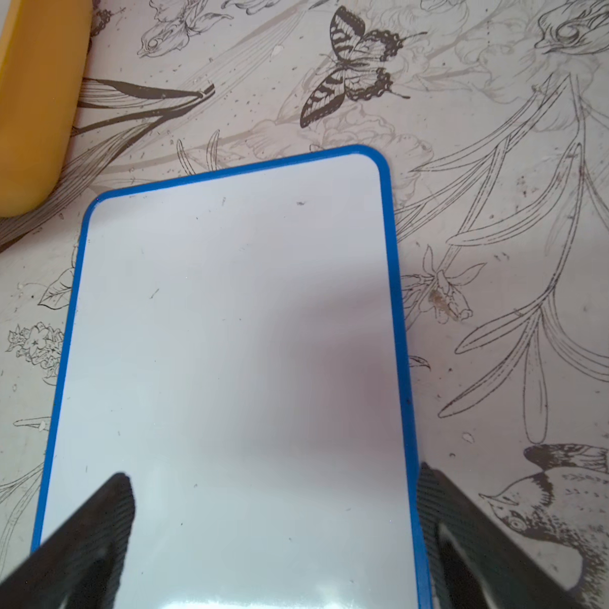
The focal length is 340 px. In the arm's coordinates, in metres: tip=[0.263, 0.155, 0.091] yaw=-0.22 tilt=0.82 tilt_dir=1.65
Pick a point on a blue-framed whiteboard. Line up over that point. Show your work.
Blue-framed whiteboard: pixel (234, 317)
Going straight down, the gripper lands at: (327, 461)
Gap right in the image ~ -0.052 m
Gap up in the image ~ 0.071 m
Image right, in the arm's axes = (cos(yaw), sin(yaw)) = (cos(-0.22), sin(-0.22)) = (0.976, -0.218)
Image up, in the arm's axes = (-sin(yaw), cos(yaw)) = (0.218, 0.976)
Move = gap right * image right + gap up * image up = -0.052 * (0.976, -0.218) + 0.071 * (0.218, 0.976) = (-0.035, 0.081) m
Target = tip + move = (0.263, 0.155) + (-0.035, 0.081) = (0.228, 0.236) m
Length of the move = sqrt((-0.035)**2 + 0.081**2) = 0.088 m
Lined up before the move (within 0.02 m)? 0.088 >= 0.02, so no
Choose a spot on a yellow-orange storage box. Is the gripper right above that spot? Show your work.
Yellow-orange storage box: pixel (28, 105)
Going straight down, the gripper lands at: (327, 461)
Gap right in the image ~ -0.180 m
Gap up in the image ~ 0.202 m
Image right, in the arm's axes = (cos(yaw), sin(yaw)) = (cos(-0.22), sin(-0.22)) = (0.976, -0.218)
Image up, in the arm's axes = (-sin(yaw), cos(yaw)) = (0.218, 0.976)
Move = gap right * image right + gap up * image up = -0.180 * (0.976, -0.218) + 0.202 * (0.218, 0.976) = (-0.132, 0.236) m
Target = tip + move = (0.263, 0.155) + (-0.132, 0.236) = (0.131, 0.391) m
Length of the move = sqrt((-0.132)**2 + 0.236**2) = 0.270 m
Lined up (within 0.02 m)? 0.270 >= 0.02, so no
